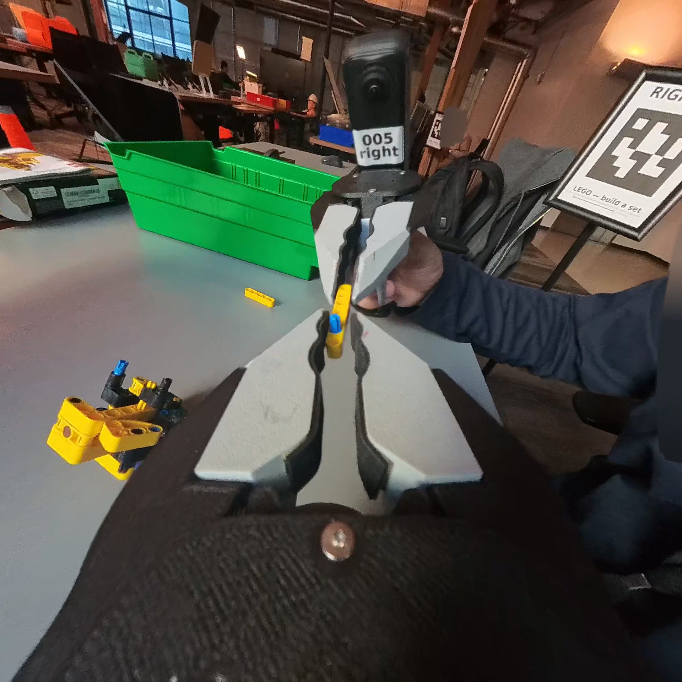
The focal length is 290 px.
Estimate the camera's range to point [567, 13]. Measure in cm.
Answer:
Point [567, 13] sits about 437.0 cm away.
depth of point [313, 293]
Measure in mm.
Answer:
Around 373 mm.
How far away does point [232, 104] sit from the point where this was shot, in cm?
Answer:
Approximately 290.2 cm.
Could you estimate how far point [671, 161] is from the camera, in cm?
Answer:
63.3 cm from the camera.
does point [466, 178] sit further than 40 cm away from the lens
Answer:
yes
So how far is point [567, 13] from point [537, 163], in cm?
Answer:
Just about 630.6 cm.
